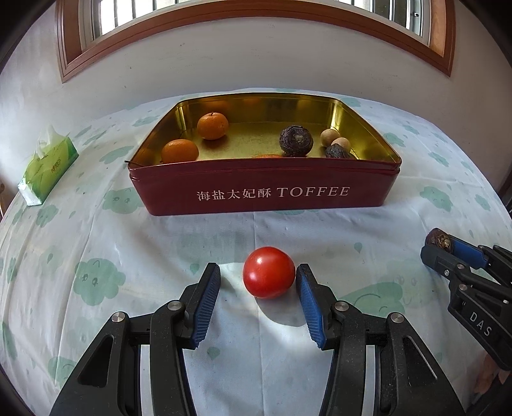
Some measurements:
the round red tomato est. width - 3.0 centimeters
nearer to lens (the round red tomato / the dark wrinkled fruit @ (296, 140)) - the round red tomato
